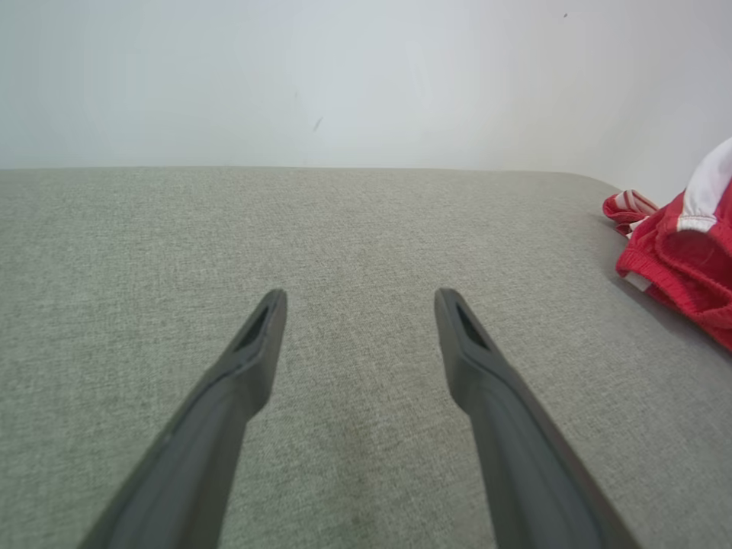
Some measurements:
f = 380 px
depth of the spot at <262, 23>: 37.2 centimeters
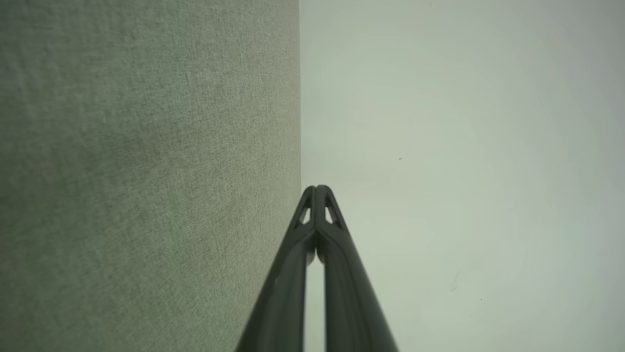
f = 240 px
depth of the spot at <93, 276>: 9.2 centimeters
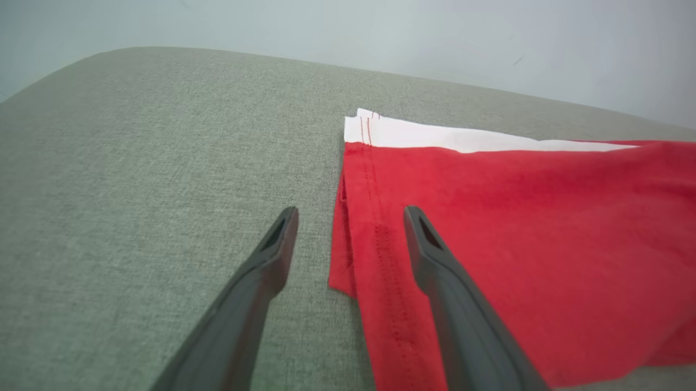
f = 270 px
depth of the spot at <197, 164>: 15.2 centimeters
